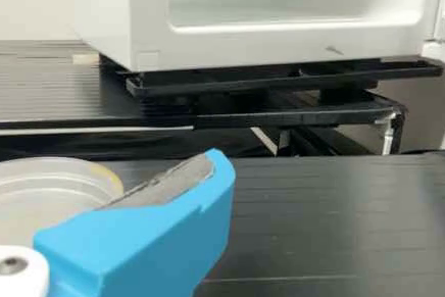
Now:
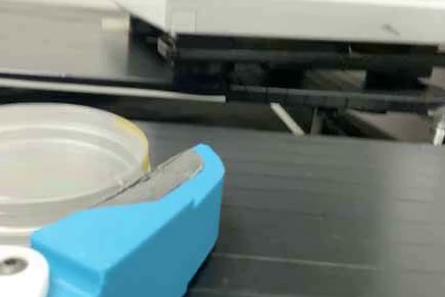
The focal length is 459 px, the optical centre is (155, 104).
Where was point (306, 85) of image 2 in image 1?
[266, 107]
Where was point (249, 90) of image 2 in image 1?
[214, 118]
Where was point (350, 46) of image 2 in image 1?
[300, 68]
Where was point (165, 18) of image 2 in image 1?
[131, 60]
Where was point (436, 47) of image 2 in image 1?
[378, 59]
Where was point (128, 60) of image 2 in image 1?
[100, 96]
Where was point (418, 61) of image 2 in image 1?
[363, 75]
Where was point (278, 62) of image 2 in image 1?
[237, 89]
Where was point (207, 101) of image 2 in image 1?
[177, 131]
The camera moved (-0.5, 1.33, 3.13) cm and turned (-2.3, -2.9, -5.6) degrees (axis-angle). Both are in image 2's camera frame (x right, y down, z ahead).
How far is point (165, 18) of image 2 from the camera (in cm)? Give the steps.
Match in image 1: (131, 60)
Lens distortion: small
With the camera's turn undone = (131, 60) rotated by (2.3, 2.9, 5.6) degrees = (159, 40)
Parallax in y = 40 − 18 = 22 px
Pixels from centre = 40 − 104 = -64 px
Depth = (focal length × move down − pixels from centre × move ahead) / parallax = (459 × 1.33 − (-64) × 3.13) / 22 = (610.47 − (-200.32)) / 22 = 810.79 / 22 = 36.9 cm
